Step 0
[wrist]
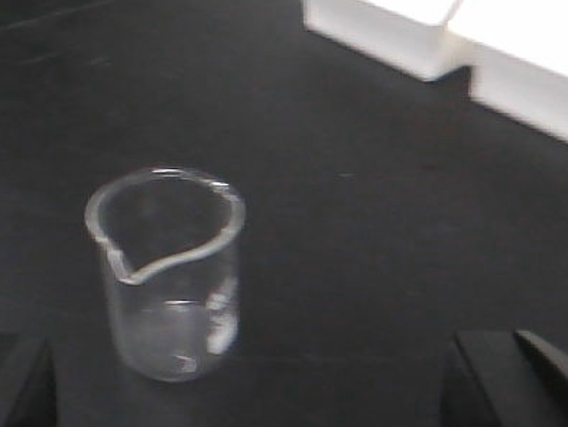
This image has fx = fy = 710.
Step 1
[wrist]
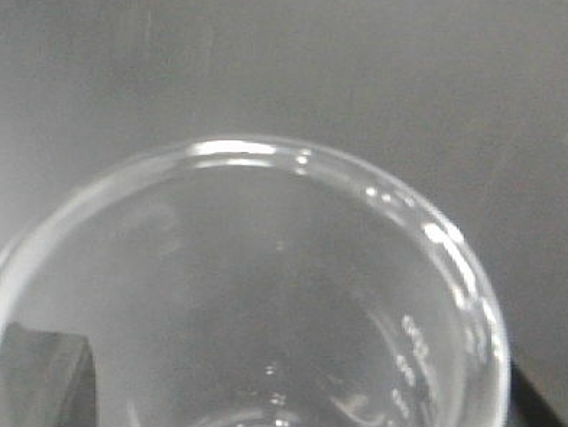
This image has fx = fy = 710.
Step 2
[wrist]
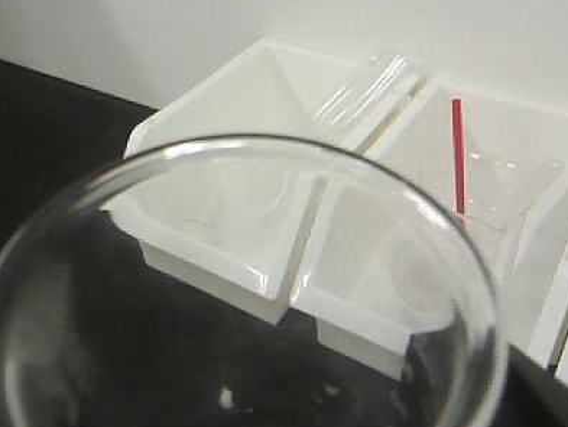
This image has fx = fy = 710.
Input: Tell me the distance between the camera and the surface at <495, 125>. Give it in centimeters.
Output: 58.3 cm
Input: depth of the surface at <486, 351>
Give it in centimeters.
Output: 9.5 cm
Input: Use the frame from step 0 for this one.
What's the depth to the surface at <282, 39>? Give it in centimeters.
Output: 57.2 cm
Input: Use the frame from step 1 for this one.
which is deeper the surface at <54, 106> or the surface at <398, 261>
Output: The surface at <54, 106>
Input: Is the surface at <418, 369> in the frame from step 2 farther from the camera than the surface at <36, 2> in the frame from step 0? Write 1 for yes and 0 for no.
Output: 0
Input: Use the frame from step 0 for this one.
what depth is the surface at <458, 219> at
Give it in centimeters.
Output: 40.1 cm
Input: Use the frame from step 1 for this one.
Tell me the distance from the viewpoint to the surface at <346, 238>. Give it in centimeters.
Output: 10.4 cm
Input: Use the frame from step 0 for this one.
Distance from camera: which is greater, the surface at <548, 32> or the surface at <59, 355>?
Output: The surface at <548, 32>
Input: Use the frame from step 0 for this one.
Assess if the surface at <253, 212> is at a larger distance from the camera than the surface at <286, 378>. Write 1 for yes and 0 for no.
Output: 1
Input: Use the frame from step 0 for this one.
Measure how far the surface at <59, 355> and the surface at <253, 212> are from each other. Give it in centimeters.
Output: 13.3 cm
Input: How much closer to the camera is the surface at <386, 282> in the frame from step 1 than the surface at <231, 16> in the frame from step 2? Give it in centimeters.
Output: 57.0 cm
